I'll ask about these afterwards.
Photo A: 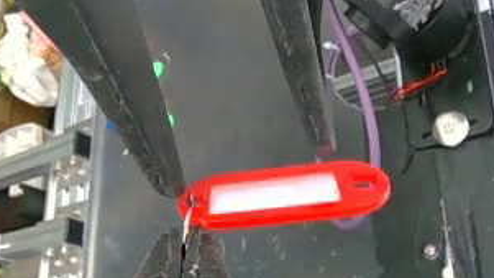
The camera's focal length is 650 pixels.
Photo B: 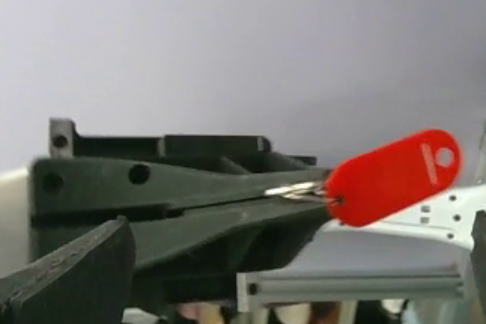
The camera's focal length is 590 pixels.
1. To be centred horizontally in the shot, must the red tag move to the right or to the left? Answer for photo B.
left
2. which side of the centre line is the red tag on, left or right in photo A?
right
